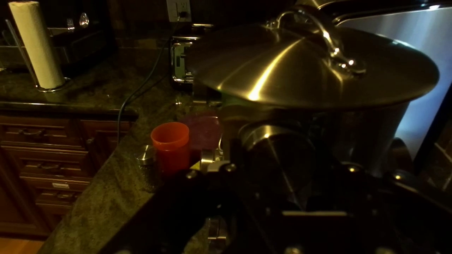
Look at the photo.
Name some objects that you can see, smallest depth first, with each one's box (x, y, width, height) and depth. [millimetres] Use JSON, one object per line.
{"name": "metal pot lid", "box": [186, 6, 253, 104], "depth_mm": 162}
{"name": "glass shaker", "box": [136, 145, 26, 47], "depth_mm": 487}
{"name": "red plastic cup", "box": [150, 122, 40, 56], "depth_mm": 540}
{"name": "paper towel roll", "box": [9, 1, 56, 88], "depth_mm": 826}
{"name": "paper towel holder", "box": [5, 19, 66, 74], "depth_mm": 920}
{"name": "metal spoon", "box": [79, 12, 10, 16], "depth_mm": 1131}

